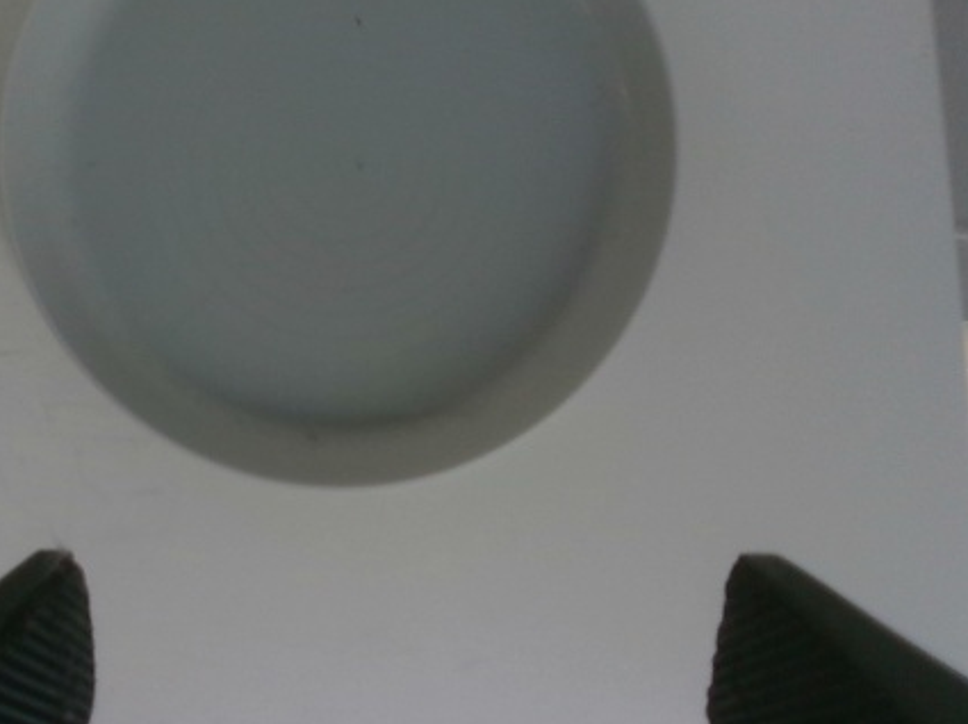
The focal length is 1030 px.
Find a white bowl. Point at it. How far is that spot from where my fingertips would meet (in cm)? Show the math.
Where the fingertips would meet: pixel (408, 622), depth: about 11.9 cm
White bowl: pixel (338, 130), depth: about 30.1 cm
Forward = object depth - fingertip depth = 30.1 - 11.9 = 18.2 cm
Right of the fingertips: about -1.0 cm
Down from the fingertips: about -9.5 cm
Total distance = sqrt(forward^2 + right^2 + down^2) = sqrt(18.2^2 + (-1.0)^2 + (-9.5)^2) = 20.6 cm
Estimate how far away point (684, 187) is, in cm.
29.7
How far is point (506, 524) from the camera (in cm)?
30.3
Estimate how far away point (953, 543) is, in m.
0.299
